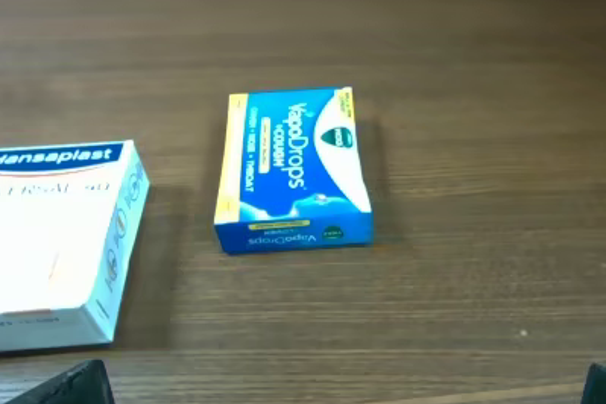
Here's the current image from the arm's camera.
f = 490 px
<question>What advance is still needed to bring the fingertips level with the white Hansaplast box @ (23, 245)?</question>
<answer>121 mm</answer>
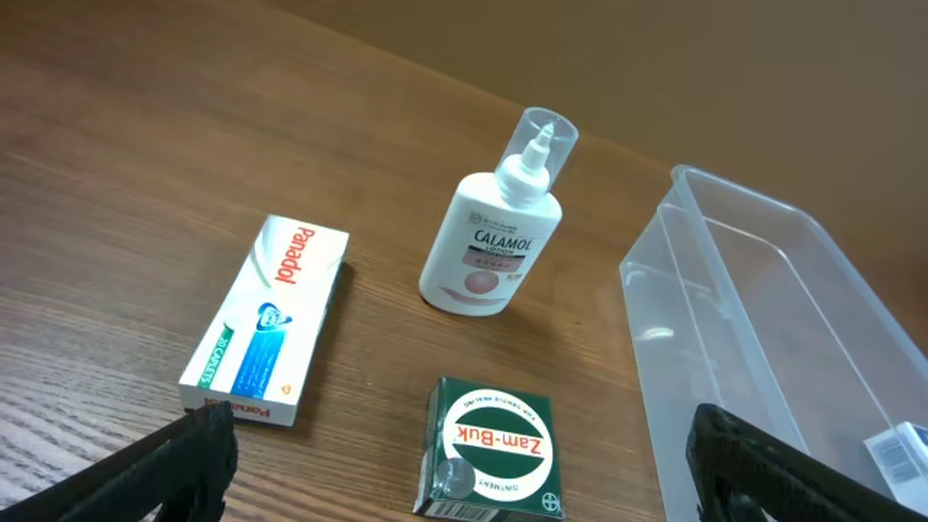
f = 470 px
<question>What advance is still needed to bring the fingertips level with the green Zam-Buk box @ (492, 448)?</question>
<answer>92 mm</answer>
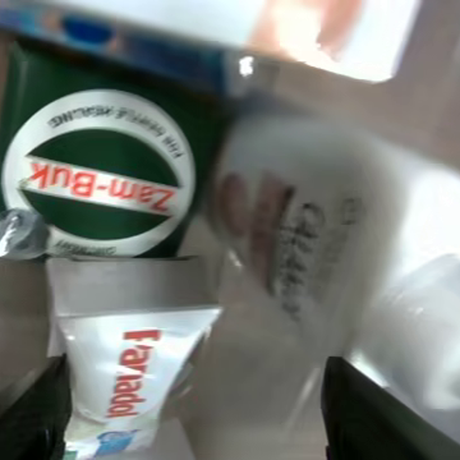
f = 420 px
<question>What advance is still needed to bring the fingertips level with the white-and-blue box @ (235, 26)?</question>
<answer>7 mm</answer>
